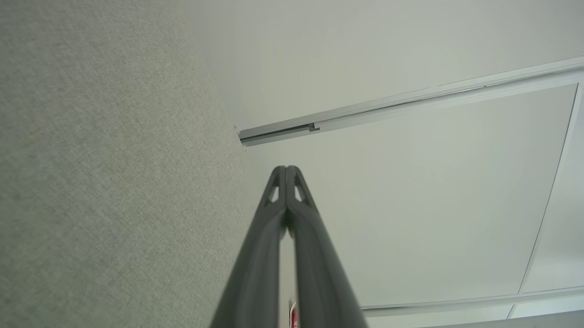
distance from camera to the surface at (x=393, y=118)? Around 68.1 cm
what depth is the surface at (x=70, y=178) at Around 14.1 cm
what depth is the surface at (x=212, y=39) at Around 62.9 cm
